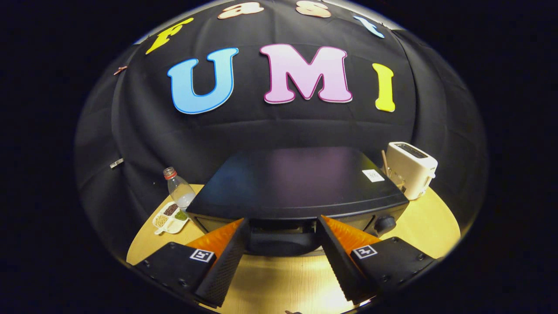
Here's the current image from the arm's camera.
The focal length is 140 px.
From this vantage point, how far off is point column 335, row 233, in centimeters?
roughly 9.9 centimeters
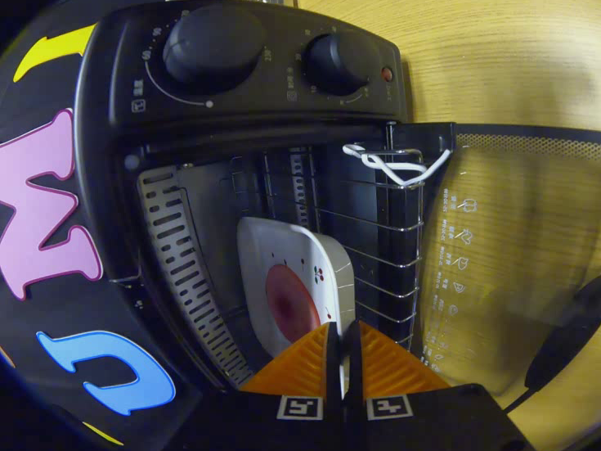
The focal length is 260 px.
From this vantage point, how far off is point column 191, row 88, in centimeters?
roughly 7.7 centimeters
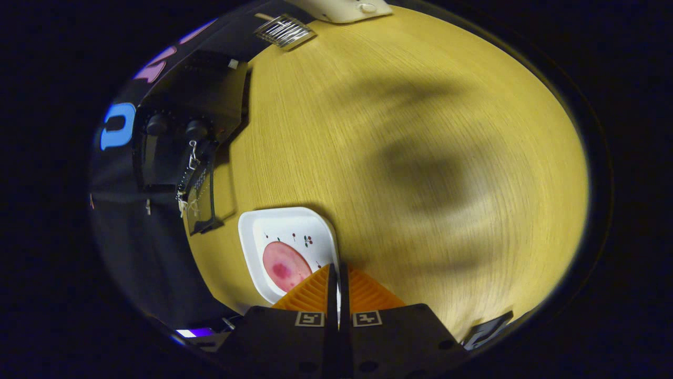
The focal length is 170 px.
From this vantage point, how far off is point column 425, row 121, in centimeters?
roughly 12.3 centimeters
